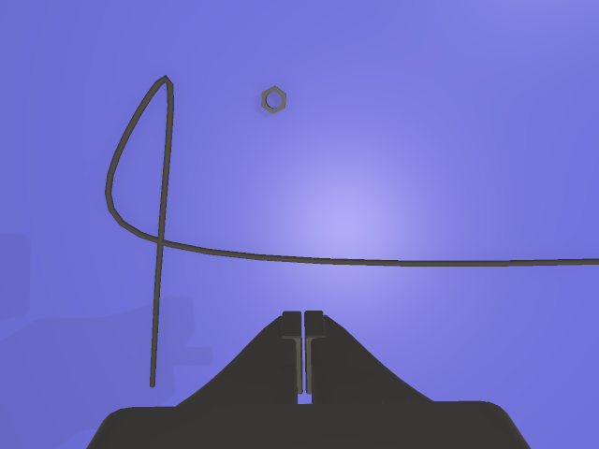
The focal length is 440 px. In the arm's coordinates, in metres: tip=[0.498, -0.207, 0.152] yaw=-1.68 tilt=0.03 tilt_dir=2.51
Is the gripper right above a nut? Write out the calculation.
Nut: at (267, 106)
Going straight down, the gripper lands at: (304, 229)
Error right in the image ≈ -0.019 m
Error up in the image ≈ 0.072 m
Image right, in the arm's axes = (cos(yaw), sin(yaw)) = (cos(-1.68), sin(-1.68)) = (-0.109, -0.994)
Image up, in the arm's axes = (-sin(yaw), cos(yaw)) = (0.994, -0.109)
Move = error right × image right + error up × image up = -0.019 × (-0.109, -0.994) + 0.072 × (0.994, -0.109) = (0.074, 0.011) m
New position = tip + move = (0.498, -0.207) + (0.074, 0.011) = (0.572, -0.196) m
Length of the move = √(0.074² + 0.011²) = 0.075 m
Lined up (within 0.02 m)? 0.075 ≥ 0.02, so no
